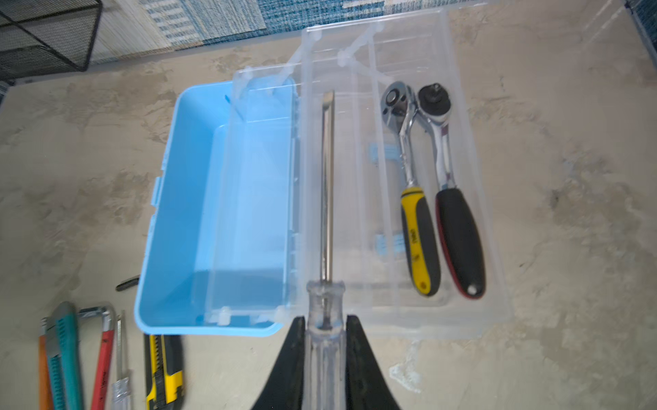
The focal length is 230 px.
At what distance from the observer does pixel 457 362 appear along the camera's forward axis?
234mm

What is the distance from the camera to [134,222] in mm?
339

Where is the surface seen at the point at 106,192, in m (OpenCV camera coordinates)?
(-0.355, -0.020, 0.363)

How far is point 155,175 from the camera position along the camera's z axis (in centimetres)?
35.6

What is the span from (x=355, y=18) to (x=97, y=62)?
523mm

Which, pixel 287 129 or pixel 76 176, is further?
pixel 76 176

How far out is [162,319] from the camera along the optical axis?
232 millimetres

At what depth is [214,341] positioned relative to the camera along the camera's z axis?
27.5cm

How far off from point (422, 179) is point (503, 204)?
16.0 cm

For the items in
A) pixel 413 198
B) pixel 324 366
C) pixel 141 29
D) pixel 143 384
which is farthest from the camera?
pixel 141 29

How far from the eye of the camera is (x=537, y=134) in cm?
28.1

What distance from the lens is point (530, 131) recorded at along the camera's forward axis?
0.929 ft

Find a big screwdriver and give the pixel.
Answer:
(327, 184)

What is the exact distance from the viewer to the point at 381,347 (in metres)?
0.248

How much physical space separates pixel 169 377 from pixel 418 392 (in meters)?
0.267

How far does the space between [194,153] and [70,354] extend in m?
0.283

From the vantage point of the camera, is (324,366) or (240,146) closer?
(324,366)

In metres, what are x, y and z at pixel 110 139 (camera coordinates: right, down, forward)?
(-0.378, -0.106, 0.394)
